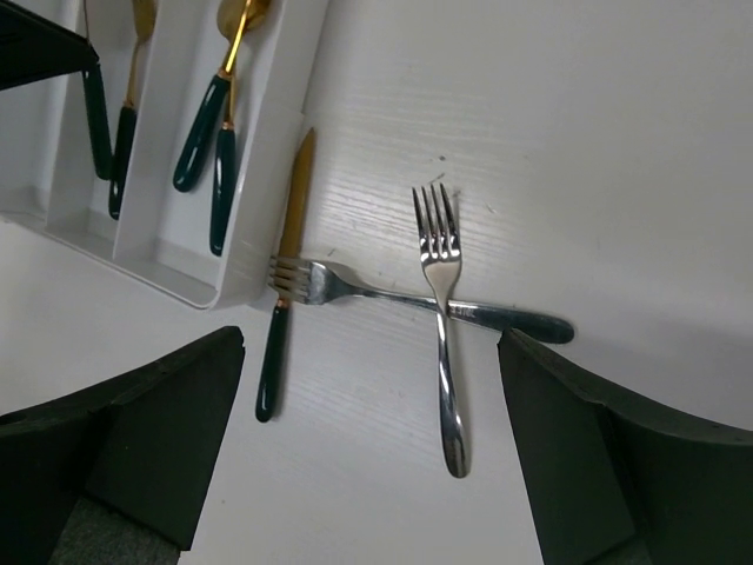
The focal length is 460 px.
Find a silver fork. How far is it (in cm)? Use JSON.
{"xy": [438, 228], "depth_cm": 25.9}
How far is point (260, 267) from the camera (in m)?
0.300
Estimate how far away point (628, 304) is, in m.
0.222
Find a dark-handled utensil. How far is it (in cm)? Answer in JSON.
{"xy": [273, 365], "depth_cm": 30.6}
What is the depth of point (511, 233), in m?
0.244
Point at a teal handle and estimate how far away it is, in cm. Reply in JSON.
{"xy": [190, 167], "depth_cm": 31.4}
